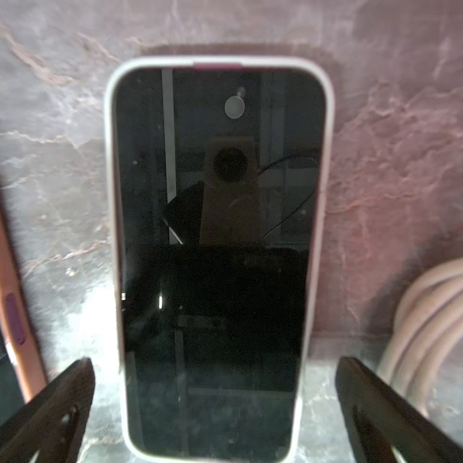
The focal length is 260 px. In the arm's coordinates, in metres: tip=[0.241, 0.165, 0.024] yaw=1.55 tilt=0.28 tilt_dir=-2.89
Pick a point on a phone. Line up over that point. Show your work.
Phone: at (219, 126)
Where the gripper would land: (214, 360)
Gap right in the picture ≈ 0.001 m
Gap up in the picture ≈ 0.082 m
Picture right, in the arm's axes = (cos(yaw), sin(yaw)) = (cos(1.55), sin(1.55)) = (0.021, 1.000)
Picture up, in the arm's axes = (-sin(yaw), cos(yaw)) = (-1.000, 0.021)
Move = gap right × picture right + gap up × picture up = 0.001 × (0.021, 1.000) + 0.082 × (-1.000, 0.021) = (-0.082, 0.003) m
Goal = tip + move = (0.241, 0.165) + (-0.082, 0.003) = (0.159, 0.168) m
Length of the move = √((-0.082)² + 0.003²) = 0.082 m
Lined up already (within 0.02 m)? 0.082 ≥ 0.02, so no
